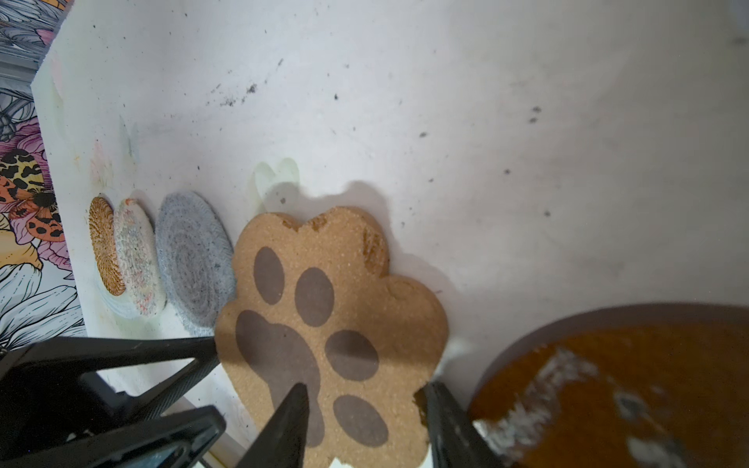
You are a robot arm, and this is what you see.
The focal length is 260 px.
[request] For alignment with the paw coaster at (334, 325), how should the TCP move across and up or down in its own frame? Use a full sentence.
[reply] Depth aside, aligning with the paw coaster at (334, 325) needs a move of 12 mm left and 14 mm up.
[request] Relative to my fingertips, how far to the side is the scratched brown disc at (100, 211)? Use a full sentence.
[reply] With respect to the gripper tips, the lateral displacement of the scratched brown disc at (100, 211) is 295 mm left.
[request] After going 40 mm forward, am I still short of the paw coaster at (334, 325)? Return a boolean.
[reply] false
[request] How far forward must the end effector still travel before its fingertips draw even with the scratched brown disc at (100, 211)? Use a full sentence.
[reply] For the fingertips to be even with the scratched brown disc at (100, 211), the arm must advance 220 mm.
